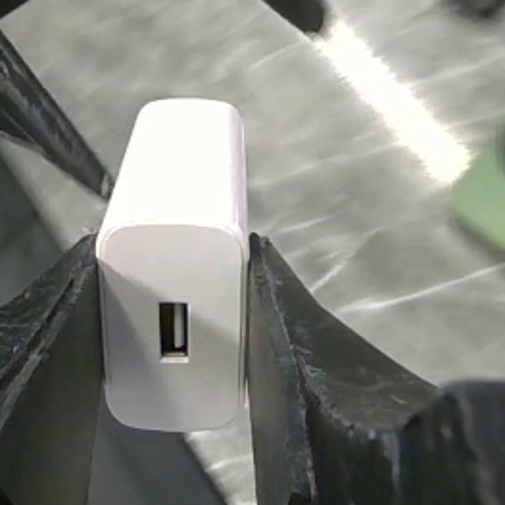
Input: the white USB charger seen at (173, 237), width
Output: 2.5 cm
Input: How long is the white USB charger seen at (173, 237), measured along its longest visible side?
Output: 7.1 cm
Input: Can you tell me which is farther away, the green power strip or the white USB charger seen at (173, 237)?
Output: The green power strip
